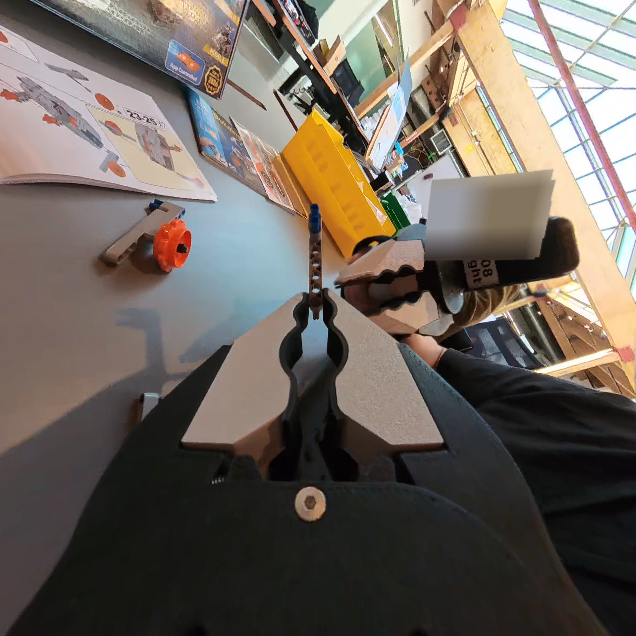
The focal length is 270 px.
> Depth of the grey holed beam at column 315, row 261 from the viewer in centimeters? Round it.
Roughly 16 centimeters.
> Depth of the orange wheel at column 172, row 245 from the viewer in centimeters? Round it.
Roughly 19 centimeters.
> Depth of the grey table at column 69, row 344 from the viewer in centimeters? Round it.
Roughly 14 centimeters.
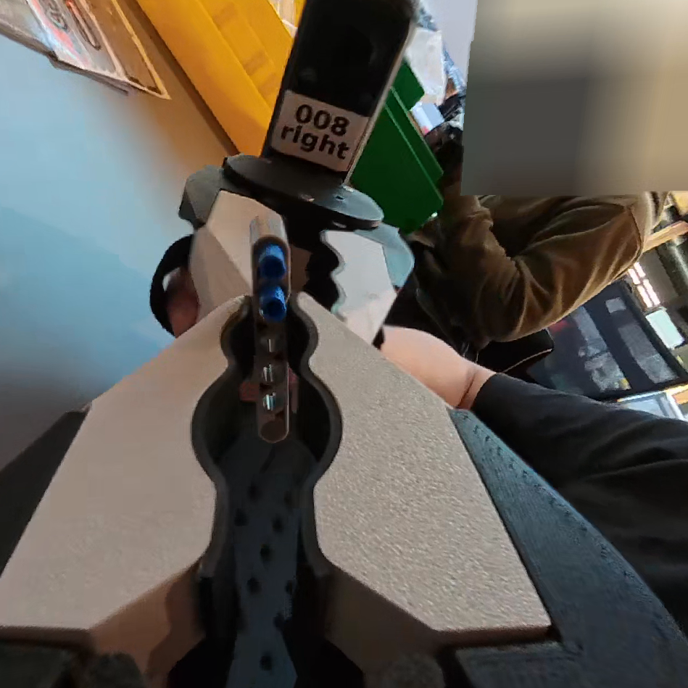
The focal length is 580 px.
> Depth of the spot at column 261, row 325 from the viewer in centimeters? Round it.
Roughly 13 centimeters.
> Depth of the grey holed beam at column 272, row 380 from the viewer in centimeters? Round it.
Roughly 13 centimeters.
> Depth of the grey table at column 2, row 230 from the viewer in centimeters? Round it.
Roughly 26 centimeters.
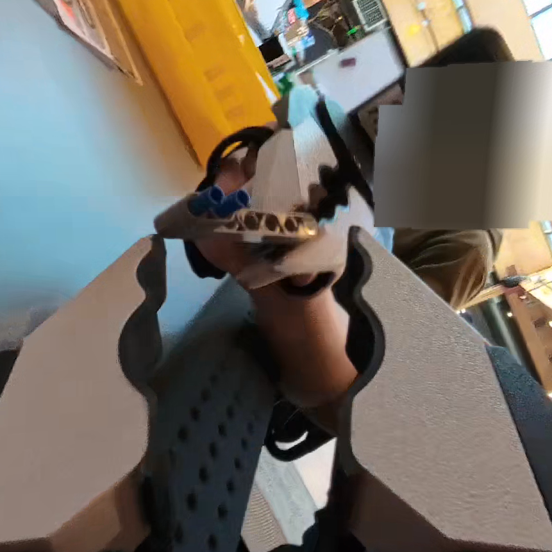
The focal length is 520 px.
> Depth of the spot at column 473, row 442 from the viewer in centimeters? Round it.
Roughly 8 centimeters.
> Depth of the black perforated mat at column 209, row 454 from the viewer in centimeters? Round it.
Roughly 28 centimeters.
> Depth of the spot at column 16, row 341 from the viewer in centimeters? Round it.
Roughly 21 centimeters.
